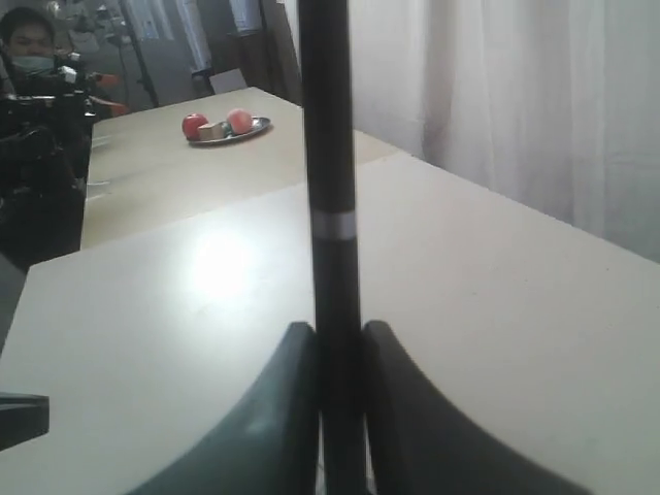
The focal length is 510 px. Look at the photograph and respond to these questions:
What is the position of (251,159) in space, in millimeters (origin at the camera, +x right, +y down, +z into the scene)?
(-208, -175, 1354)

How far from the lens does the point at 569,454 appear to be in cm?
40.5

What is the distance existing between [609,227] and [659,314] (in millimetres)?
258

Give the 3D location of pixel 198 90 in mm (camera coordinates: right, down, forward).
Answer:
(-822, -849, 3214)

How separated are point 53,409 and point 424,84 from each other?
3.105 ft

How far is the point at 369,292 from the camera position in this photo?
663 millimetres

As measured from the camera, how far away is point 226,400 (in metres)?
0.526

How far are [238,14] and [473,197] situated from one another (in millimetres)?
2609

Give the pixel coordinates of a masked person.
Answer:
(26, 42)

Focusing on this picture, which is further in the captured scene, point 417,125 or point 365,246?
point 417,125

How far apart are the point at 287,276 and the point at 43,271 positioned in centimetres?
47.5

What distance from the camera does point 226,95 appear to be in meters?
2.522

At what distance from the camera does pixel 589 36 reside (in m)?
0.698

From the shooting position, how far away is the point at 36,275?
2.938 ft

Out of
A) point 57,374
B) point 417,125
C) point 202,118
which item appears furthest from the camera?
point 202,118

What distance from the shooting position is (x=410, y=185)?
991 millimetres

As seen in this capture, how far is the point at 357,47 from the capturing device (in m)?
1.447

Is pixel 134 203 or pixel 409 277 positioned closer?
pixel 409 277
